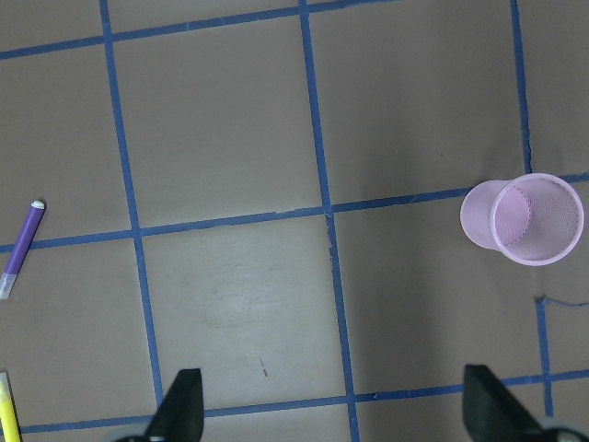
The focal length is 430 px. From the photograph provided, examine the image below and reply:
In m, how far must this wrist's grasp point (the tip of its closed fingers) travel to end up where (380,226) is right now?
0.375

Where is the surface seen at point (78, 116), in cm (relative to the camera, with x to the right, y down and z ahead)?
(-27.1, -13.2, 52.9)

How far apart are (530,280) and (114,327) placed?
51.8 cm

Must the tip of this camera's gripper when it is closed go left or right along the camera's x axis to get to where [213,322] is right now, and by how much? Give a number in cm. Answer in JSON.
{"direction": "left", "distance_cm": 11.7}

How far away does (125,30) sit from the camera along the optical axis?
0.520m

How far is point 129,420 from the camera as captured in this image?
1.803ft

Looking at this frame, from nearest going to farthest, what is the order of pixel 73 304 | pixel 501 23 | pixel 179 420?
pixel 179 420, pixel 501 23, pixel 73 304

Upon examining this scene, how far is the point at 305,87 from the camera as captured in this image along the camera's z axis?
51.4cm

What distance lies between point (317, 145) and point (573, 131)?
30.4 centimetres

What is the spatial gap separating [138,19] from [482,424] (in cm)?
55.5

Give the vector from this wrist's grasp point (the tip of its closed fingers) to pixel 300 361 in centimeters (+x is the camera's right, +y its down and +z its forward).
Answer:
(-0.8, 11.6, 37.4)

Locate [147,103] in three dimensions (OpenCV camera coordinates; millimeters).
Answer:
(-183, -146, 524)

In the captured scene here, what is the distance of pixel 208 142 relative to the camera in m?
0.523

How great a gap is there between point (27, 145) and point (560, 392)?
0.729 metres

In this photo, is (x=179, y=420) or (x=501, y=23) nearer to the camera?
(x=179, y=420)

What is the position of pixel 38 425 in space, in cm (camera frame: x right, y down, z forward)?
(-33.9, 26.6, 55.6)

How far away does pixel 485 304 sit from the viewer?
0.519m

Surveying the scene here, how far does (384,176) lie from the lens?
20.33 inches

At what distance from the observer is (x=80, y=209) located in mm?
535

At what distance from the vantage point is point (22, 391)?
1.814 ft

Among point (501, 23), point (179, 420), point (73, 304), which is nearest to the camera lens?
point (179, 420)

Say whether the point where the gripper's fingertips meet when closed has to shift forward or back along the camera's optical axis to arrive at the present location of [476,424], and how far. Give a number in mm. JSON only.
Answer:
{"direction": "back", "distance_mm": 25}

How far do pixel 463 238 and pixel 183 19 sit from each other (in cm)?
43.0

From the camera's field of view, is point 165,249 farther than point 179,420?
Yes

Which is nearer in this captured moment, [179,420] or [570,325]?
[179,420]

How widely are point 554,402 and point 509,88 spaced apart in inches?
15.19

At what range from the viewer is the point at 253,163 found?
522 millimetres
